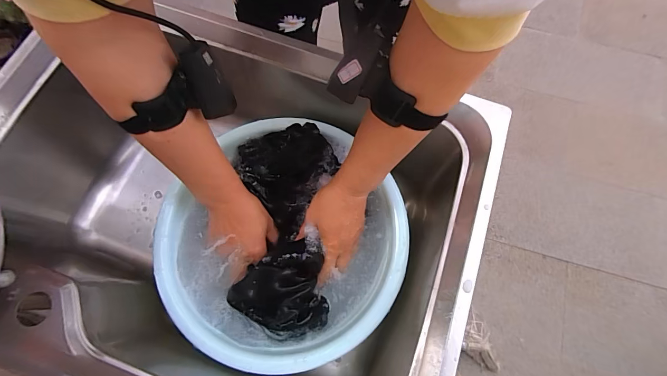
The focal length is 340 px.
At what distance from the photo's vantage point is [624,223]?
1147 millimetres

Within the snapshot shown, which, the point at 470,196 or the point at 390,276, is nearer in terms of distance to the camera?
the point at 470,196

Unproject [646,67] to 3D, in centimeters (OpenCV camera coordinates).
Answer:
(120.2, -46.3, 132.1)

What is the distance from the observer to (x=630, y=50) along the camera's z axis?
1.361m

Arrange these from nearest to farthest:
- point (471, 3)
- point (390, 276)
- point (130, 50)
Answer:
point (471, 3)
point (130, 50)
point (390, 276)

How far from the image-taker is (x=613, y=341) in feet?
3.342

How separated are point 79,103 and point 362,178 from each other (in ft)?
1.380

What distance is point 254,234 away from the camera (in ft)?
1.526

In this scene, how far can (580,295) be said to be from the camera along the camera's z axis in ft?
3.489

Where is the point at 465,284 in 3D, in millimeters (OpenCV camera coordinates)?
(131, 96, 342)

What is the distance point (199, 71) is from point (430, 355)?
0.348m

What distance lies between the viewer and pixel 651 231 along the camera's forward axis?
1136 mm

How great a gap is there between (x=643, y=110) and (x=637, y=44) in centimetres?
31.7

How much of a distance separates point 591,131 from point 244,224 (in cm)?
132.0

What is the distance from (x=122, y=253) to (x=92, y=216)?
72mm

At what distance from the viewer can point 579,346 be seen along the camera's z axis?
101.4 cm

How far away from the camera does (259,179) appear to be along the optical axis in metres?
0.499

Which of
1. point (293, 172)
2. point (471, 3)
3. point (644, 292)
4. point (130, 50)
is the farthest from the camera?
point (644, 292)

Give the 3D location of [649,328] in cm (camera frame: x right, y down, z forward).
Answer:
(94.9, 42.1, 103.2)

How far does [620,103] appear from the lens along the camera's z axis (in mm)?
1271

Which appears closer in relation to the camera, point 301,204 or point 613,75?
point 301,204

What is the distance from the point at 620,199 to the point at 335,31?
1148mm

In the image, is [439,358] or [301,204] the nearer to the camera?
[439,358]
